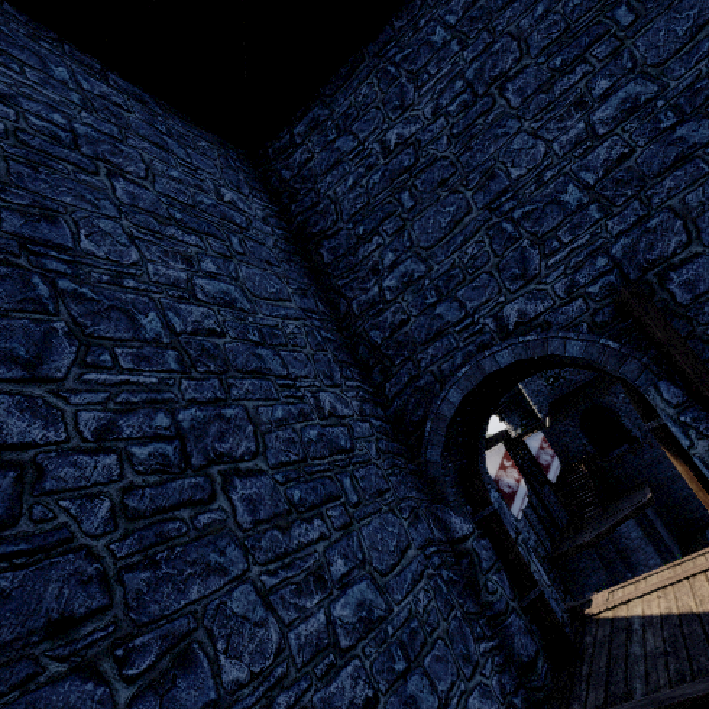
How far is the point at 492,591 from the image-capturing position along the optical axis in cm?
573

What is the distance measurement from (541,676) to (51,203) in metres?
7.12

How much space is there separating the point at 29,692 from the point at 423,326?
17.9ft

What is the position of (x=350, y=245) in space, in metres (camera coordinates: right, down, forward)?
(-0.04, -1.78, 7.48)

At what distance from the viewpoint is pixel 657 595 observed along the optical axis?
20.8ft

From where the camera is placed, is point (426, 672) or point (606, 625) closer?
point (426, 672)

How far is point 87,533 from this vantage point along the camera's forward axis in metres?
2.81

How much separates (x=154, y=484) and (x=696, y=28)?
7441 millimetres

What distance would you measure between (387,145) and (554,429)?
108ft

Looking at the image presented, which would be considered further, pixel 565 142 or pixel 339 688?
pixel 565 142

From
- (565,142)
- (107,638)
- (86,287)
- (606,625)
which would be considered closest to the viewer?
(107,638)

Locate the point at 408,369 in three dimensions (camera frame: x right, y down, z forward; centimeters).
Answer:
(82, 22, 678)

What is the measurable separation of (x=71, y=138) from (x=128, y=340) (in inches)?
99.4

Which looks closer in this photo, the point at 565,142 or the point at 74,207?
the point at 74,207

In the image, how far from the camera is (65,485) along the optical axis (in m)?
2.87

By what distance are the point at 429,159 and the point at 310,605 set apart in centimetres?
600

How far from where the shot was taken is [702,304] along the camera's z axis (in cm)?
490

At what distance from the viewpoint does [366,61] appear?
7617 millimetres

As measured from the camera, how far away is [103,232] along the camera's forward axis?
4.40 meters

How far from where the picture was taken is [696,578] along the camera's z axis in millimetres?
6160

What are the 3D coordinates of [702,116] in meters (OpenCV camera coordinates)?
(4.02, -2.75, 5.04)

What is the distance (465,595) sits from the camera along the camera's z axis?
5564 mm

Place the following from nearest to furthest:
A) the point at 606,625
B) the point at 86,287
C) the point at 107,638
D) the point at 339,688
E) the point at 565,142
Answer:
1. the point at 107,638
2. the point at 339,688
3. the point at 86,287
4. the point at 565,142
5. the point at 606,625
